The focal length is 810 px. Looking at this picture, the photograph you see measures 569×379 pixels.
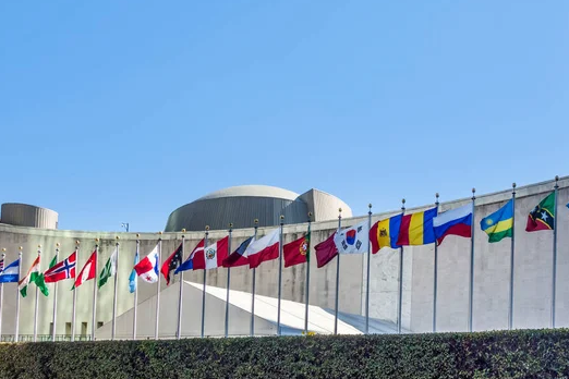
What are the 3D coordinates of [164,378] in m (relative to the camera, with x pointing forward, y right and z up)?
(24.88, -3.72, -5.84)

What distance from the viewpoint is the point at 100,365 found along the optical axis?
86.7 ft

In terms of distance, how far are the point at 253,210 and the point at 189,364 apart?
22.5m

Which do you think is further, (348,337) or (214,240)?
(214,240)

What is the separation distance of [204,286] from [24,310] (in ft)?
57.2

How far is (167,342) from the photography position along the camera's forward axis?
2507cm

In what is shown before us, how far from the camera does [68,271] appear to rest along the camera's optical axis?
29.4 metres

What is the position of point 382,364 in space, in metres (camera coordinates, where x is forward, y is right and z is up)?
(20.97, 2.53, -4.54)

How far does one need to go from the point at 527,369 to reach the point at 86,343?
1496 centimetres

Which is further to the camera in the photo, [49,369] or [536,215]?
[49,369]

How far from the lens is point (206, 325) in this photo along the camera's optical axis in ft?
99.3

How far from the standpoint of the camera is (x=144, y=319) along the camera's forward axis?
32.7 metres

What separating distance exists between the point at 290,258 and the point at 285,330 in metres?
3.79

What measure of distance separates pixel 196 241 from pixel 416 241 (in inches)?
851

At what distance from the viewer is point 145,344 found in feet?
83.6

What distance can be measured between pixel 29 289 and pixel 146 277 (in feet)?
53.8

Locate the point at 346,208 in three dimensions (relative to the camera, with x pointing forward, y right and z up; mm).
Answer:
(48889, 3725, -1156)

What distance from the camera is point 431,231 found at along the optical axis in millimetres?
22937

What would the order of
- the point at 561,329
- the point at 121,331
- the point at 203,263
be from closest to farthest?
the point at 561,329 → the point at 203,263 → the point at 121,331

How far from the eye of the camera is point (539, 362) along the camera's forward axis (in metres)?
18.4

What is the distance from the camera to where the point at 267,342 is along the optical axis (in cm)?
2300

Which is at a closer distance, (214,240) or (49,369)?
(49,369)

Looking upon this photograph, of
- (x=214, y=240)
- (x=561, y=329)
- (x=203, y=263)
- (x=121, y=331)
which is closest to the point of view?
(x=561, y=329)
